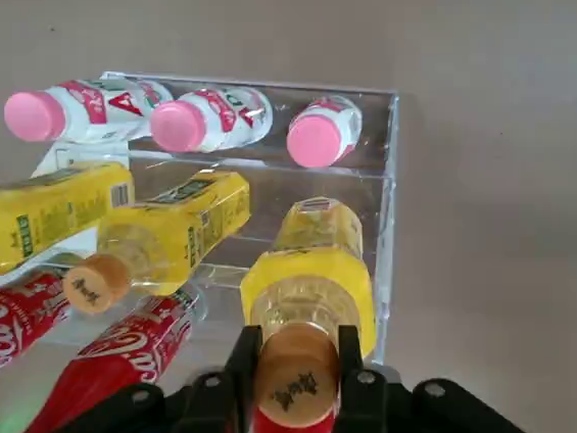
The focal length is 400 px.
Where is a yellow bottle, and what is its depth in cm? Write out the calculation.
Pixel: (153, 242)
Endpoints: (140, 203), (179, 287)
Apparent span = √((179 − 140)² + (287 − 203)²) = 93 px
Physical span ≈ 6.3 cm
Depth = focal length × physical span ÷ apparent span = 400 × 6.3 ÷ 93 = 27.1 cm
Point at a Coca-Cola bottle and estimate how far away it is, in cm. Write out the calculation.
Pixel: (33, 303)
Endpoints: (13, 282), (49, 329)
Apparent span = √((49 − 13)² + (329 − 282)²) = 59 px
Physical span ≈ 4.1 cm
Depth = focal length × physical span ÷ apparent span = 400 × 4.1 ÷ 59 = 27.8 cm
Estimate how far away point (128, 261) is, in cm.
23.6
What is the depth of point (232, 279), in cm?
32.6
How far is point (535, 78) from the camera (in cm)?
44.5
